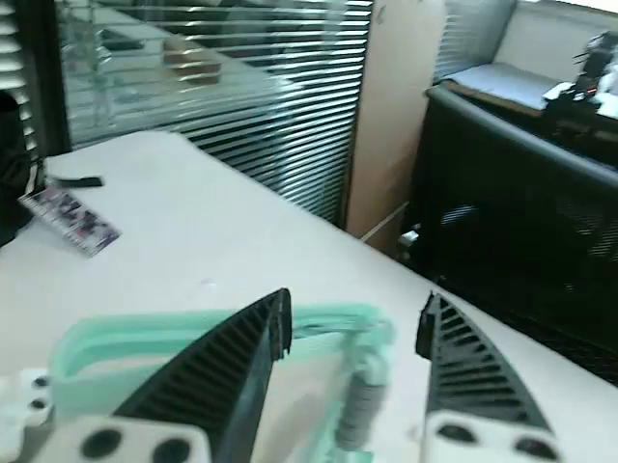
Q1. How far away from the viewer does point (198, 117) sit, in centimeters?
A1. 84.6 centimeters

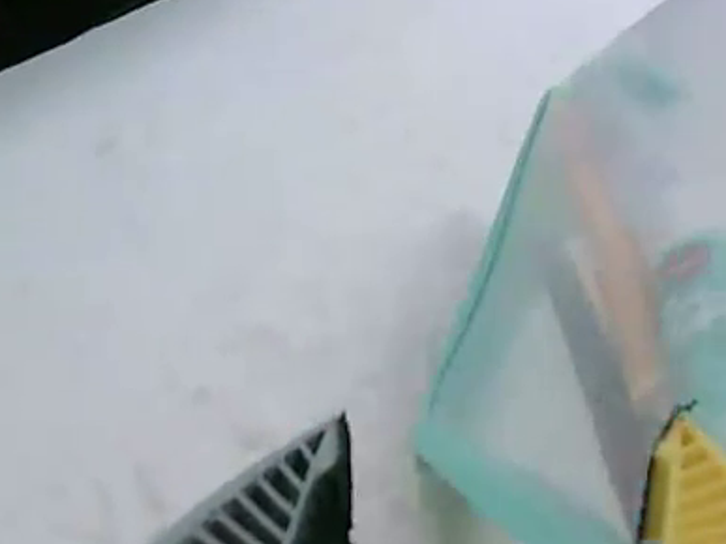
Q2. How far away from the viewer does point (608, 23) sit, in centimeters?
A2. 41.9 centimeters

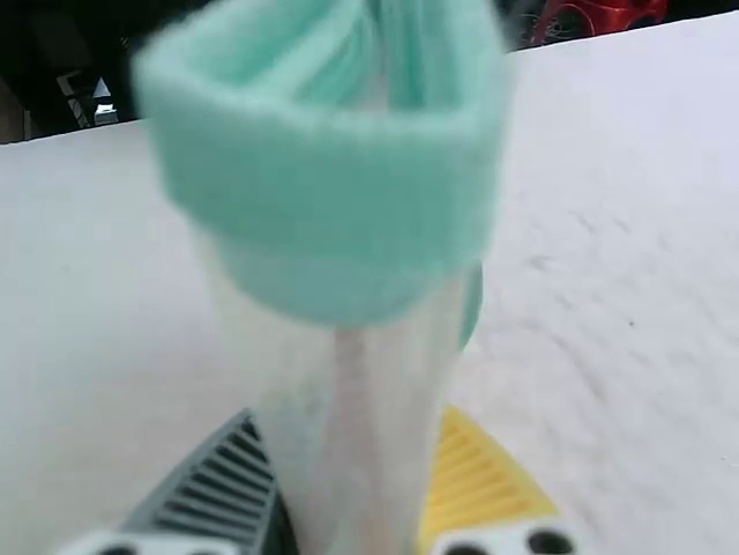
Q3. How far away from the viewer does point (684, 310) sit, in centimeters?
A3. 29.8 centimeters

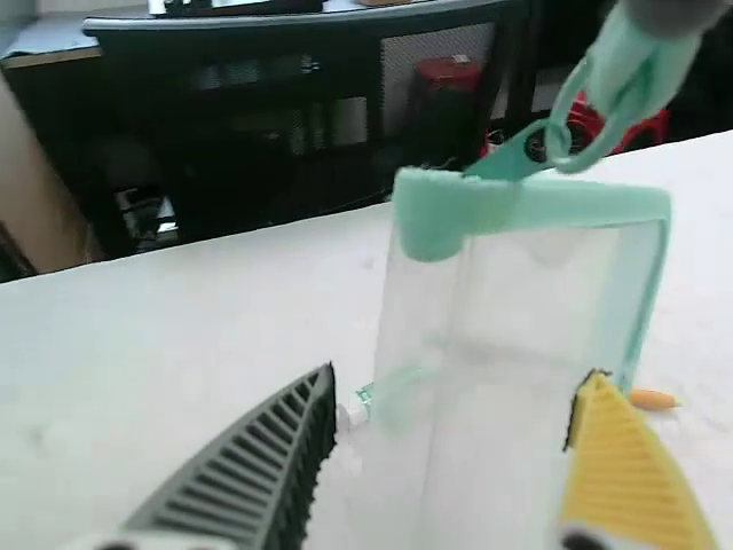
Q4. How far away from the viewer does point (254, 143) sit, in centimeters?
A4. 61.1 centimeters

